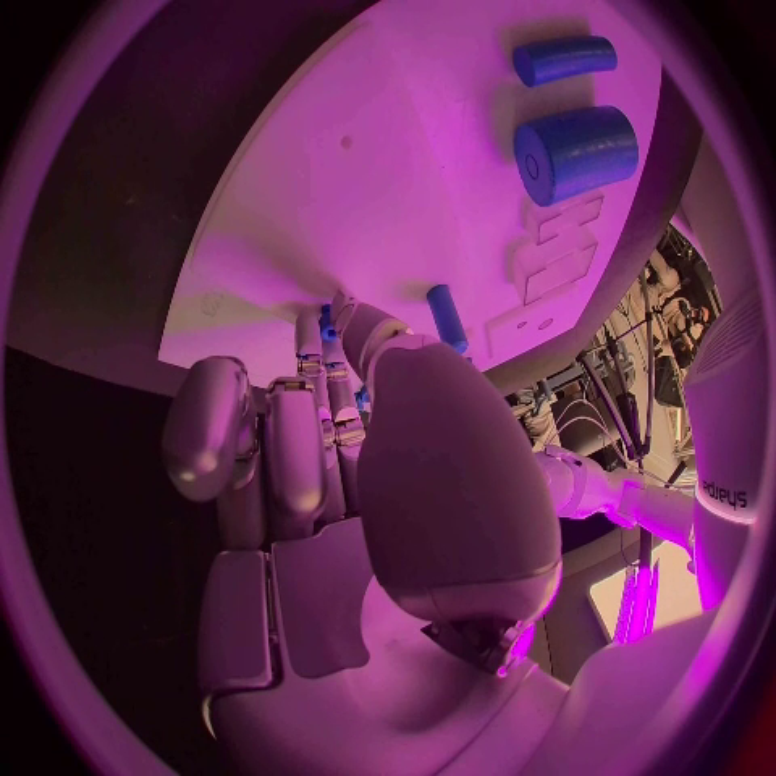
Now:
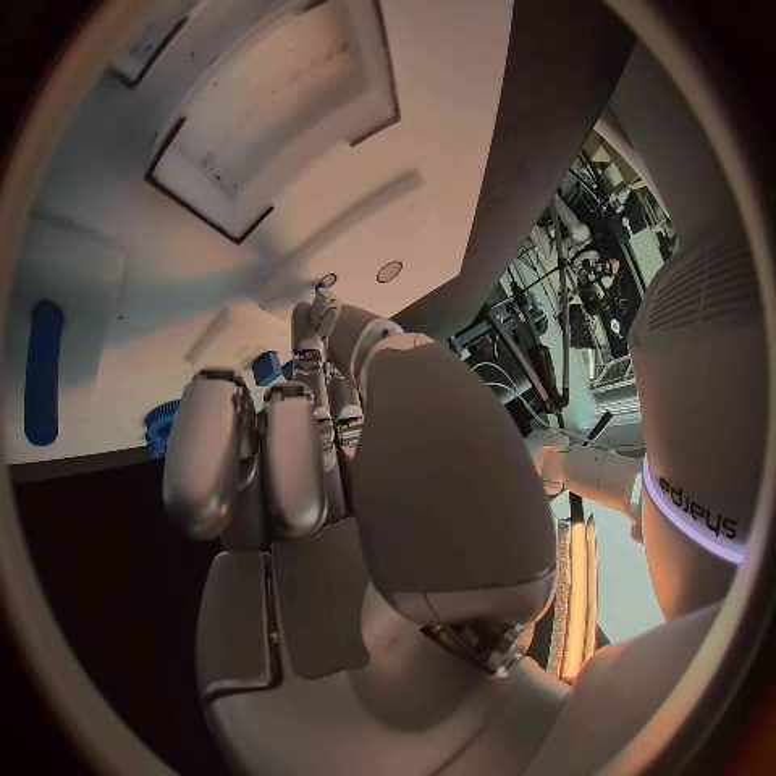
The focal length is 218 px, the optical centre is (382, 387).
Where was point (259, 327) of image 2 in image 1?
[478, 343]
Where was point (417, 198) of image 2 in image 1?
[570, 290]
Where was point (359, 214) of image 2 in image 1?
[548, 297]
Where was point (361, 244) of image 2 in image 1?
[542, 310]
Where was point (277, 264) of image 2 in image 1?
[508, 313]
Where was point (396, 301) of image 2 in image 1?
[537, 342]
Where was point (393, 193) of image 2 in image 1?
[563, 289]
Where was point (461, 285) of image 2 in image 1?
[572, 334]
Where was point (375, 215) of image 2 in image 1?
[553, 298]
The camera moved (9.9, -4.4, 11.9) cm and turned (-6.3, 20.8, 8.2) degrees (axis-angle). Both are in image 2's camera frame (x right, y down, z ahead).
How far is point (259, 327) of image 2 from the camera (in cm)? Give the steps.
Same point in image 1: (478, 343)
Lens distortion: too large to triangulate
Depth ~ 13.7 cm
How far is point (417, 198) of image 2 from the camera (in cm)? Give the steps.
Same point in image 1: (570, 290)
Lens distortion: too large to triangulate
Depth ~ 11.0 cm
